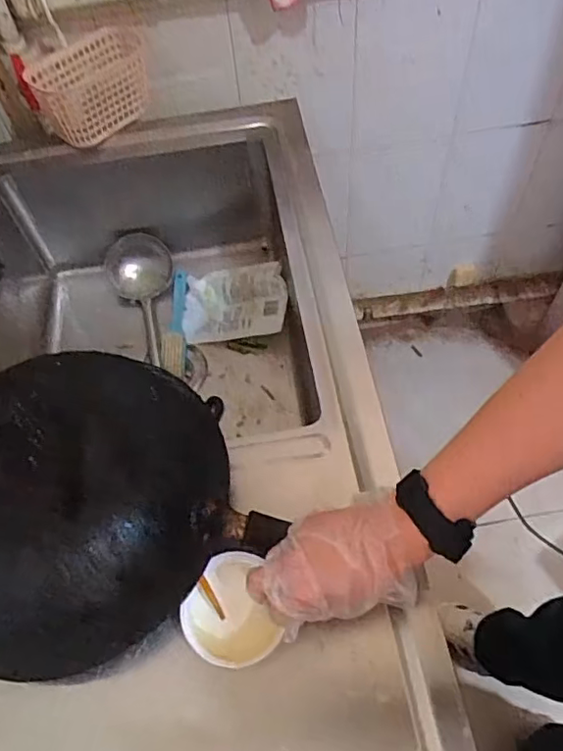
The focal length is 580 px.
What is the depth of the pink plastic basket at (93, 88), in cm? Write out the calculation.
Edge pixels: (40, 112), (144, 59)
Physical size across the view ≈ 17.6 cm
Size in pixels = √((144 - 40)² + (112 - 59)²) = 117 px
Depth = focal length · physical size / size in pixels = 580 · 17.6 / 117 = 87.2 cm
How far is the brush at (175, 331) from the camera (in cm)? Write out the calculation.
Edge pixels: (176, 272), (173, 374)
Physical size across the view ≈ 17.4 cm
Size in pixels = √((176 - 173)² + (374 - 272)²) = 102 px
Depth = focal length · physical size / size in pixels = 580 · 17.4 / 102 = 98.9 cm
